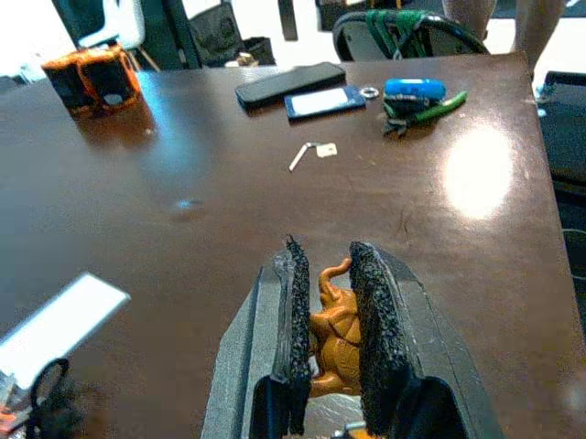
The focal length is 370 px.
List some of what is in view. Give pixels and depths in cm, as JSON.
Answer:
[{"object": "orange charm", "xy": [330, 334], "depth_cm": 9.4}]

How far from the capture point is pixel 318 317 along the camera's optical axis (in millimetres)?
97

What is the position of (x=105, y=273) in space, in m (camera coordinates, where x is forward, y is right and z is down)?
(0.305, -0.150, 0.045)

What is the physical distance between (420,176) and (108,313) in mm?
275

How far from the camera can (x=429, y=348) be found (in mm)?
71

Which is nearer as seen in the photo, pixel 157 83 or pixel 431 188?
pixel 431 188

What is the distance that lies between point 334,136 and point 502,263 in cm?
23.3

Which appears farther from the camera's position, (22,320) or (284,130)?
(284,130)

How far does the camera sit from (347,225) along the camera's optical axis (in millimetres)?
300

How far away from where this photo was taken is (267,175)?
1.257 feet

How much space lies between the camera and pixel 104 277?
30.0 centimetres

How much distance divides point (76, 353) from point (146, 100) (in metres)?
0.514

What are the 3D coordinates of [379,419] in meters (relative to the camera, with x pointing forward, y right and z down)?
(0.077, 0.018, 0.041)

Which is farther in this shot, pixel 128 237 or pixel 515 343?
pixel 128 237

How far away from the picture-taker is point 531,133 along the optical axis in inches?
13.90

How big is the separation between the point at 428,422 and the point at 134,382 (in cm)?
20.1

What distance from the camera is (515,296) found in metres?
0.222

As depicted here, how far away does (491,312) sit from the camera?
0.217 m
